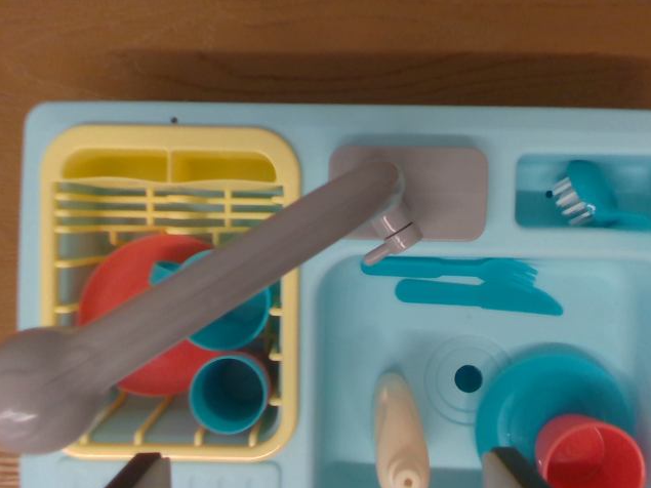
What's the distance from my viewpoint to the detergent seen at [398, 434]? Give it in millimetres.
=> 332 mm
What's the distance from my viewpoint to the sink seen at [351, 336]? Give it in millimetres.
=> 409 mm
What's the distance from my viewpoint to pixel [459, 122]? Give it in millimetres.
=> 346 mm
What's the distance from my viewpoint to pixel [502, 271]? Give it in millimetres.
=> 393 mm
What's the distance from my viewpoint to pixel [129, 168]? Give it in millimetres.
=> 370 mm
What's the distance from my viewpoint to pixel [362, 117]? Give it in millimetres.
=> 349 mm
